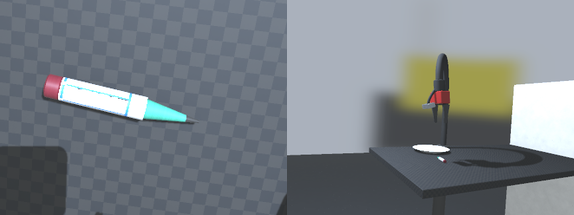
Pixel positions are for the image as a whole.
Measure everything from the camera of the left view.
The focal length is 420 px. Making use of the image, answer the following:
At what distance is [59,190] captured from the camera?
0.304m

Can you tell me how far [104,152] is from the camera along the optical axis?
293 millimetres

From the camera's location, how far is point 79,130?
0.288 metres

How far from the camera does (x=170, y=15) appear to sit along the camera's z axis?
0.262 m

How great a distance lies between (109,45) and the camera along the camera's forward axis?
0.881 feet

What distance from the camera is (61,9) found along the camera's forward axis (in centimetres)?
26.1
